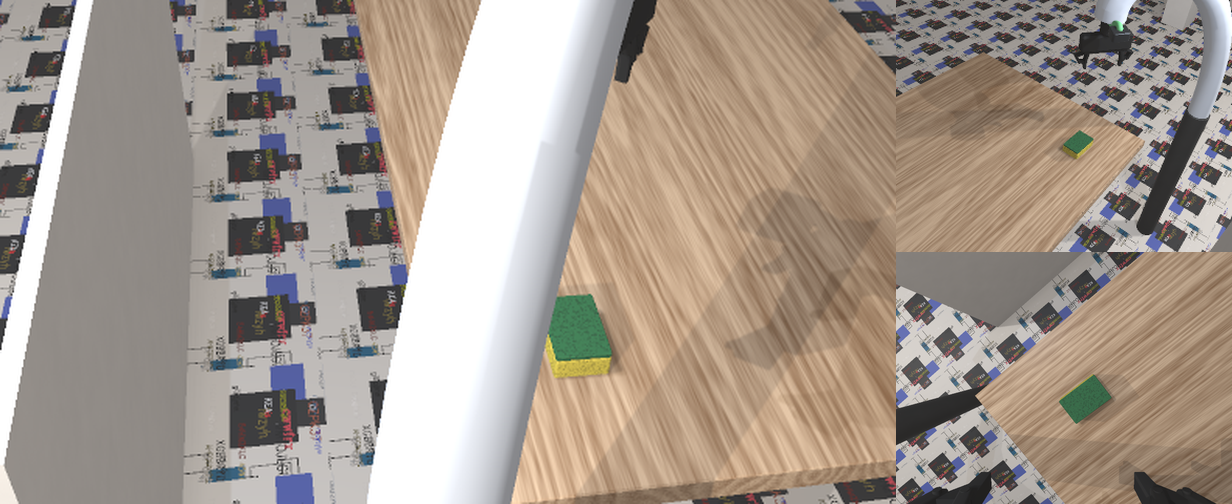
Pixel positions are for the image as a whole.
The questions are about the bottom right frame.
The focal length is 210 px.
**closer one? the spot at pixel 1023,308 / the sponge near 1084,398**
The sponge near 1084,398 is nearer.

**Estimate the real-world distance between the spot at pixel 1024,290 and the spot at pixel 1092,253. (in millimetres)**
441 mm or so.

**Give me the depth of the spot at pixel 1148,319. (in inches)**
About 16.6 in.

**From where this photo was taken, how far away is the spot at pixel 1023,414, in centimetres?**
Its depth is about 45.5 cm.

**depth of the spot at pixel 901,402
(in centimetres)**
Depth: 128.6 cm.

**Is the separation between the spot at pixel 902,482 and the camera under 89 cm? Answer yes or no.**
No.

